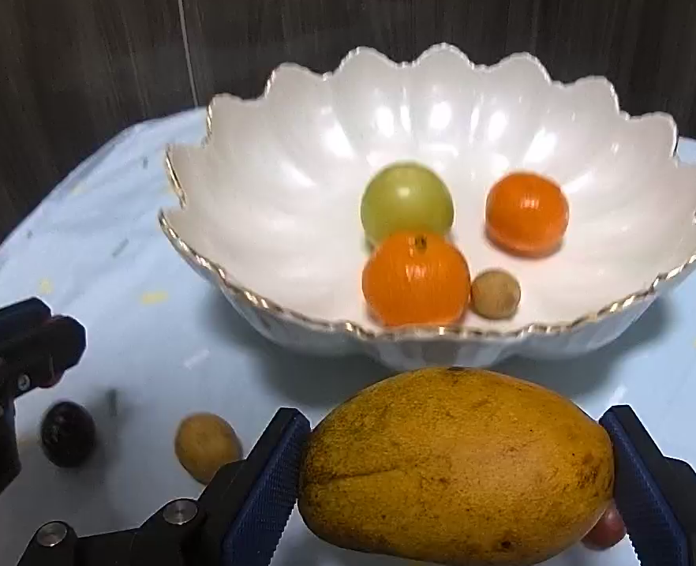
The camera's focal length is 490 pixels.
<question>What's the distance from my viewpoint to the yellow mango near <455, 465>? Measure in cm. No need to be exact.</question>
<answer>9</answer>
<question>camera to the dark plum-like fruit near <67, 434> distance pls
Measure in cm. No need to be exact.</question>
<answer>18</answer>
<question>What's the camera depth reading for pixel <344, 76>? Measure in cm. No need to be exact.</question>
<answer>34</answer>
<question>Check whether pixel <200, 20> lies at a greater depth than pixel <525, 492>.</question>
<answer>yes</answer>
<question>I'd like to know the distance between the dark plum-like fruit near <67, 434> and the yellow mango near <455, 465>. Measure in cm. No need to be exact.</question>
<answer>17</answer>
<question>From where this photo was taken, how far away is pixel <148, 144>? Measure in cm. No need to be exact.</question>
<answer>41</answer>
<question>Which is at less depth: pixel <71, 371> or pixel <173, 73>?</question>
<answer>pixel <71, 371></answer>
